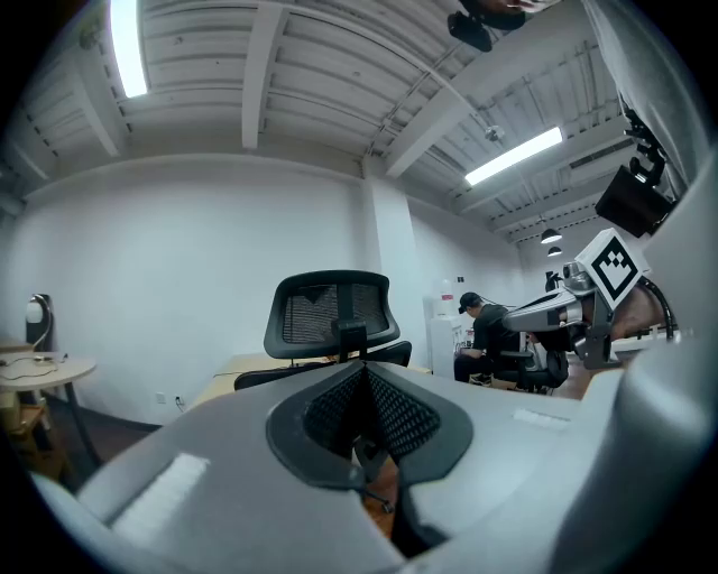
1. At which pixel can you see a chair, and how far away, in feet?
column 332, row 316, 1.1 feet
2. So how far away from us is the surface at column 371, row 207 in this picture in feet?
5.6
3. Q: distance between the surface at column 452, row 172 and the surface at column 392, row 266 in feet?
6.5
